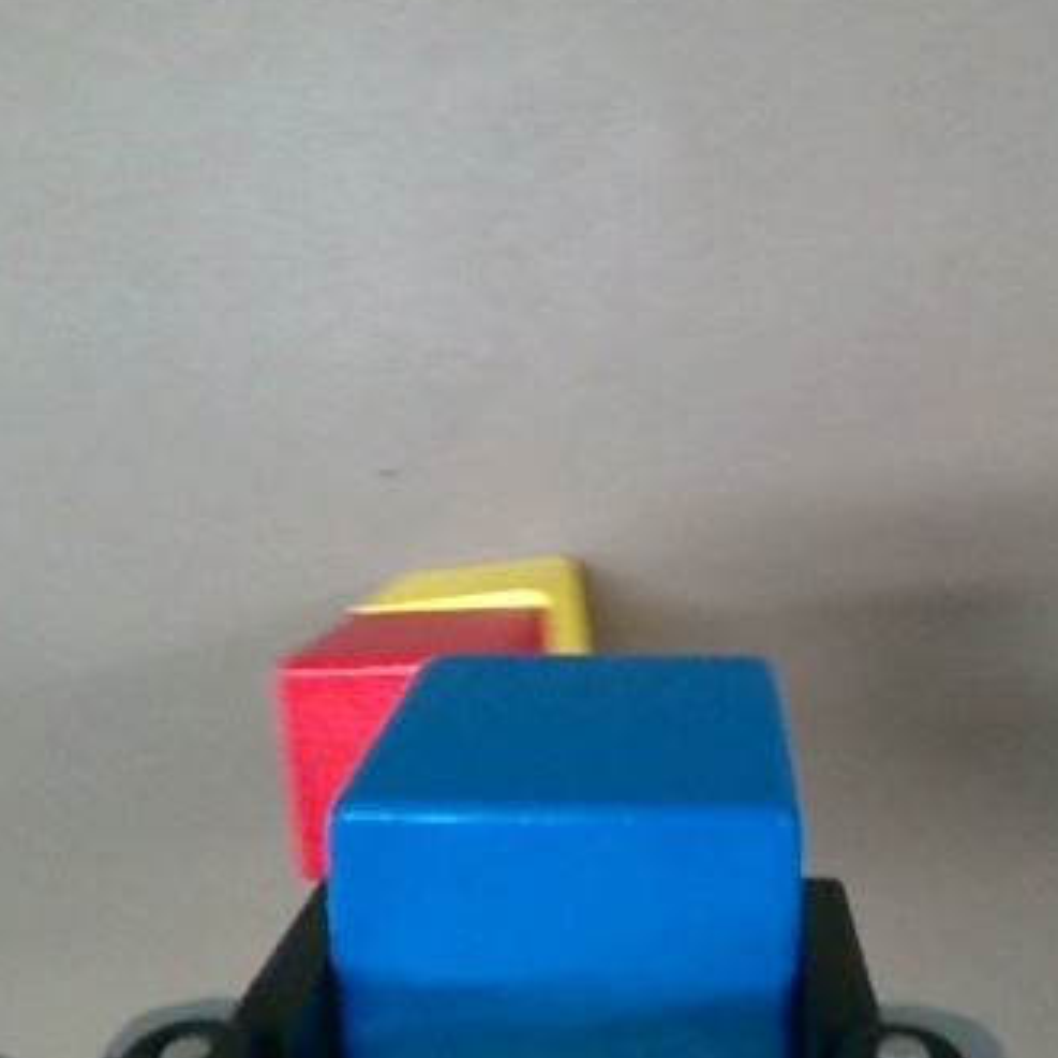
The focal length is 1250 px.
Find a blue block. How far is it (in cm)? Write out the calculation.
Position in the image: (567, 831)
Endpoints: (332, 937), (799, 937)
Size in pixels = 799 - 332 = 467 px
Physical size ~ 4.9 cm
Depth = focal length * physical size / size in pixels = 1250 * 4.9 / 467 = 13.1 cm
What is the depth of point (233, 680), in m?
0.358
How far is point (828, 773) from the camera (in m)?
0.351
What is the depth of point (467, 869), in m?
0.128
